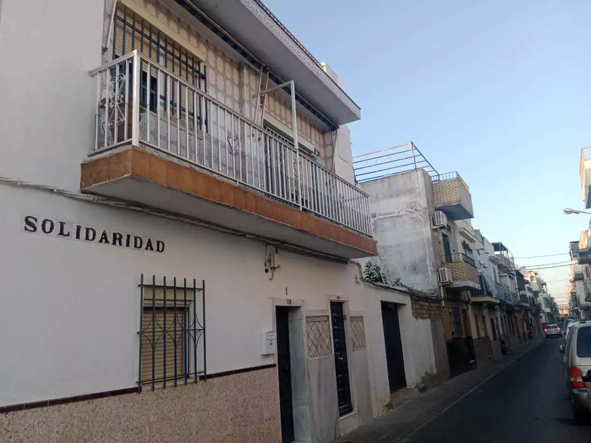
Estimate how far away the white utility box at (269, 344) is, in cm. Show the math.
Edge pixels: (268, 331), (268, 355)
Physical span ≈ 34.8 cm
Apparent span = 355 - 331 = 24 px
Focal length ≈ 450 px
Distance from the camera = focal length × physical span / apparent span = 450 × 34.8 / 24 = 652.5 cm
